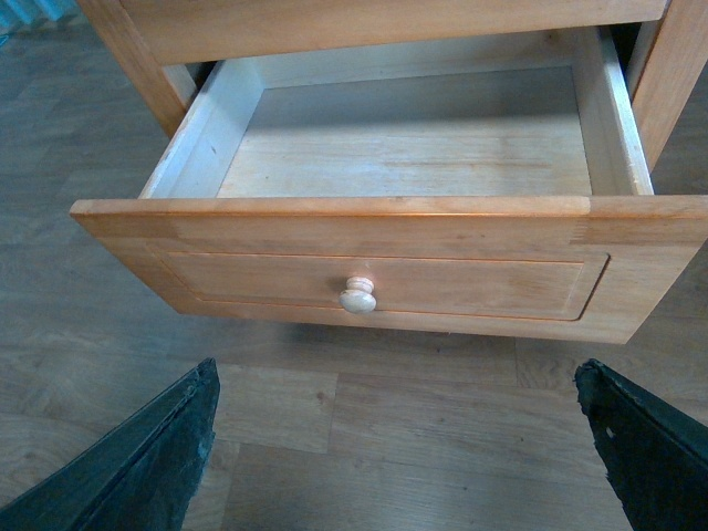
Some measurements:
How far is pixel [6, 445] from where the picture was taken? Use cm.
68.1 cm
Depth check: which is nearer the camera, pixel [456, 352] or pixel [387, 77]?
pixel [387, 77]
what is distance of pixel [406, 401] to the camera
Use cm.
59.0 cm
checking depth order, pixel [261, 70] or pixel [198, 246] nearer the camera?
pixel [198, 246]
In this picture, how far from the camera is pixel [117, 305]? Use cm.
79.0 cm
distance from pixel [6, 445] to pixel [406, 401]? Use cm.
62.7 cm
